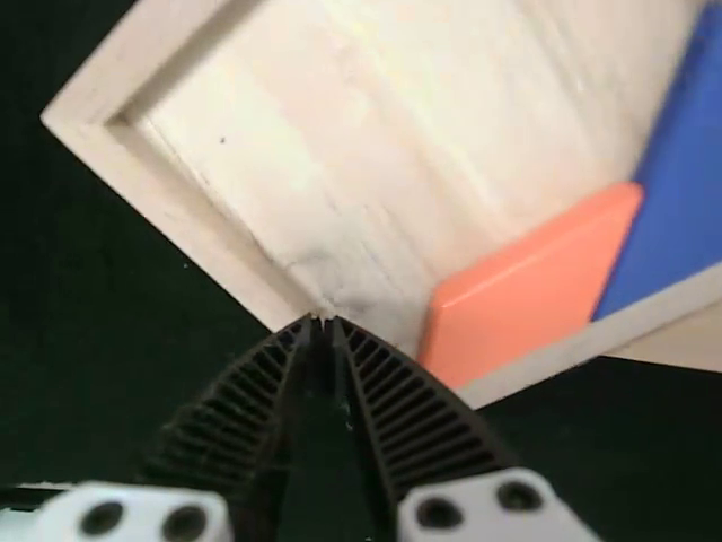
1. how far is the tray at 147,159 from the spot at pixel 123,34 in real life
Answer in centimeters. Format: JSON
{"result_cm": 2.7}
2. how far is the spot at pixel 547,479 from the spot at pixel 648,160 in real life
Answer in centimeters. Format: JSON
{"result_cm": 10.9}
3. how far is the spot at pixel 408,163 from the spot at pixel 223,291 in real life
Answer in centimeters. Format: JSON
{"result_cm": 6.1}
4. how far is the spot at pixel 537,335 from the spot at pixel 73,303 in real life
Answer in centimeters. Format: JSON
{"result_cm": 12.6}
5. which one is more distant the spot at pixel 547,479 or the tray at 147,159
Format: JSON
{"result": "spot at pixel 547,479"}
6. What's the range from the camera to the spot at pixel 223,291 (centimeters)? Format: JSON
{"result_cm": 13.8}
